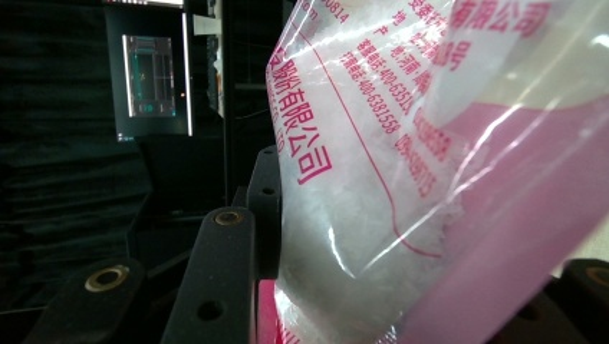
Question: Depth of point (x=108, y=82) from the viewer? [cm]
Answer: Estimated at 203.7 cm.

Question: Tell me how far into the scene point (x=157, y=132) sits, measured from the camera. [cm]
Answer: Looks like 170.3 cm.

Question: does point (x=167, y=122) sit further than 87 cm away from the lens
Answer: Yep.

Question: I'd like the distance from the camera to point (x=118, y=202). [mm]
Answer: Depth: 2240 mm.

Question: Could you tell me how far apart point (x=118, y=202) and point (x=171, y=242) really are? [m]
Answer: Around 0.868 m, point to point.

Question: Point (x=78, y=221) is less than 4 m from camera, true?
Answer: Yep.

